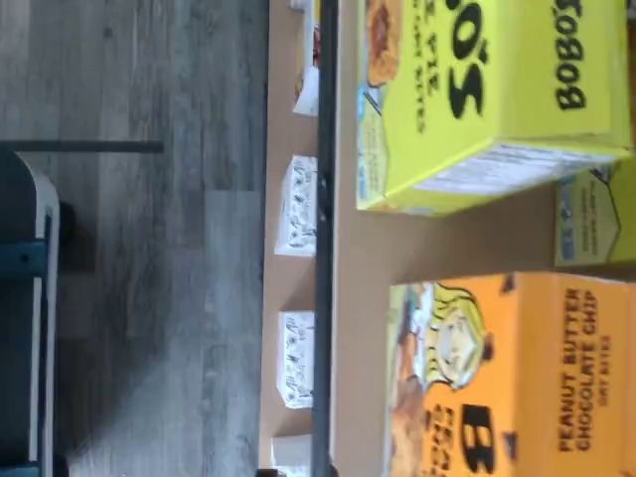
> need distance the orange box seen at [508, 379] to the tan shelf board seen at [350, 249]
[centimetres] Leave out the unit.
15.3
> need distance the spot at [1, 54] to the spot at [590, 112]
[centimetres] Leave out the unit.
107.0
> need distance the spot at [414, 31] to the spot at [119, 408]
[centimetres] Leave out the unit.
89.2
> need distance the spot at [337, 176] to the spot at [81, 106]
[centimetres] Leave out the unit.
83.1
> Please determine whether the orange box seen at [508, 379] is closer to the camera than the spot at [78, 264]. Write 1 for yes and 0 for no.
1
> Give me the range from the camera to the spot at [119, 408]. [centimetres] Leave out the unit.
97.2
